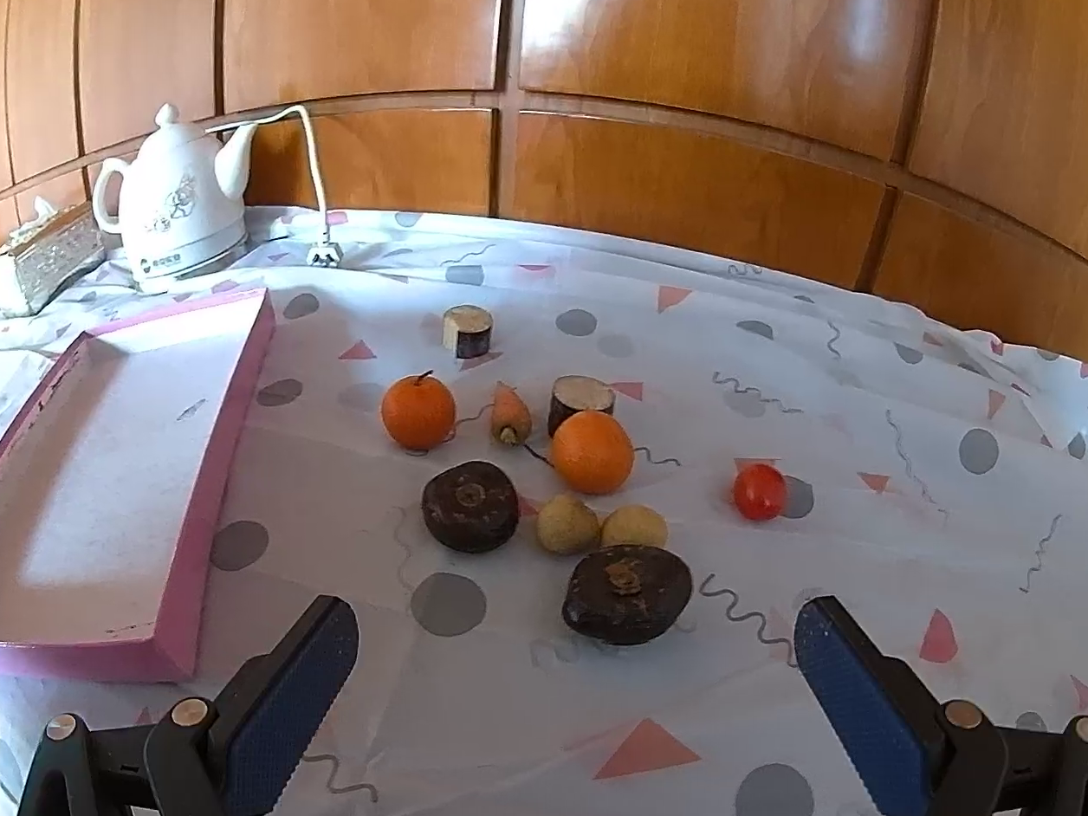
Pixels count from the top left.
Which object is smaller, the dark fruit at (468, 502) or the small red tomato at (757, 491), in terms of real physical size? Answer in JSON.
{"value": "small red tomato"}
Locate the pink-rimmed tray at (132, 451) first; is the small red tomato at (757, 491) on its left or right side in the image? Answer in JSON.
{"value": "right"}
Which way must the pink-rimmed tray at (132, 451) move to reach the small yellow-brown fruit at (631, 522), left or right? Answer in JSON.
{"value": "right"}
To reach the dark fruit at (468, 502), which way would the pink-rimmed tray at (132, 451) need to slide across the image, right or left? Answer in JSON.
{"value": "right"}
